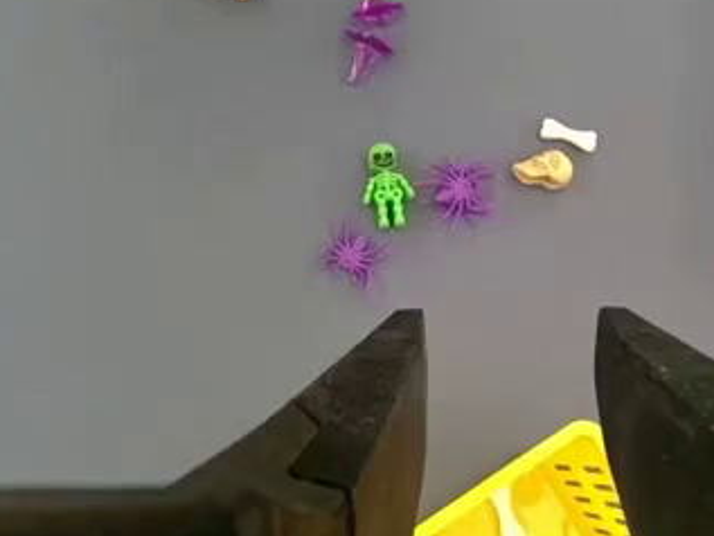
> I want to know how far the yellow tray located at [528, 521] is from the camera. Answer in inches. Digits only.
11.5
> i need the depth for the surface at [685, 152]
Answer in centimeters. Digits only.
31.2
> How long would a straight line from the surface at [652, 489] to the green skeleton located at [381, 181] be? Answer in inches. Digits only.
8.8
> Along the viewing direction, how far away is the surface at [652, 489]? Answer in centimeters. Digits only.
8.5
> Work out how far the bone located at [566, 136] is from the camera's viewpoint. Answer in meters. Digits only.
0.309
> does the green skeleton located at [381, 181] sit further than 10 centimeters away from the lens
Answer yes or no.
Yes
